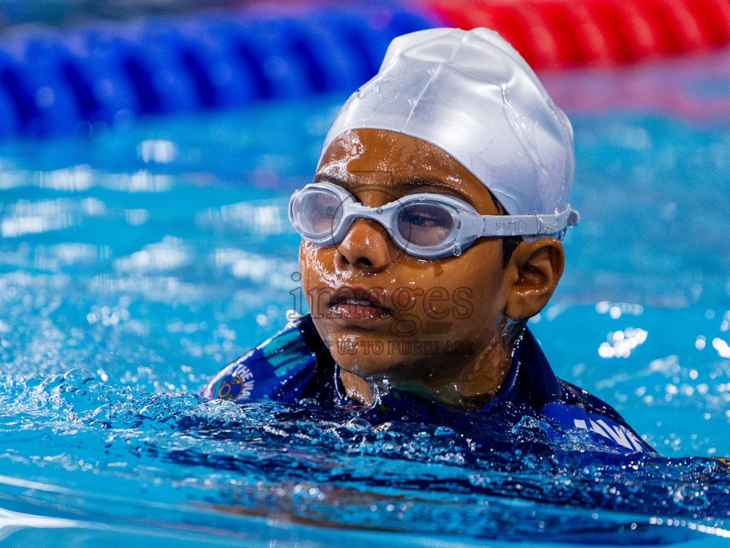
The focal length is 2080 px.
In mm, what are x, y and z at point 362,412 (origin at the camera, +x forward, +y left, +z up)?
(4107, 4, -274)

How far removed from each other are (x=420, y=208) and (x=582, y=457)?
597 mm

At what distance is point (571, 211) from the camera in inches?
170

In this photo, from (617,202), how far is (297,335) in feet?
16.3

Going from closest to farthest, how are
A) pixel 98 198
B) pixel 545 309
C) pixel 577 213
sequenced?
pixel 577 213 → pixel 545 309 → pixel 98 198

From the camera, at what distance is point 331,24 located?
12.8 m

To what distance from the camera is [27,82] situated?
10876 millimetres

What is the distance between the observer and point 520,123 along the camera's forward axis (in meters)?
4.02

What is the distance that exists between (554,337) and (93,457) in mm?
3304

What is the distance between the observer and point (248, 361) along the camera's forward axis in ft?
15.1

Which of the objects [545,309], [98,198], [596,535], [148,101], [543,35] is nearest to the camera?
[596,535]

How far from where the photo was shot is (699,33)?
14279 millimetres

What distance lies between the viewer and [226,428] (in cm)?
408

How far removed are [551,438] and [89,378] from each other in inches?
48.5

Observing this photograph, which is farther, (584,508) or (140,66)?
(140,66)

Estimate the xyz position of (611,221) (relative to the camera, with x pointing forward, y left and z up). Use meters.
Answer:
(8.92, -1.06, 0.22)

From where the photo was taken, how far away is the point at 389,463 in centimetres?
388

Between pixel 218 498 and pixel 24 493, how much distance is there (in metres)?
0.38

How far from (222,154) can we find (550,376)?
6404 mm

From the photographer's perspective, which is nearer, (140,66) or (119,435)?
(119,435)

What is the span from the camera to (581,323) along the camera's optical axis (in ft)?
23.4

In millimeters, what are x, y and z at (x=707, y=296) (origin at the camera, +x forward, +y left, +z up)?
(7585, -1249, -81)

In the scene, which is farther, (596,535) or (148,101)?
(148,101)
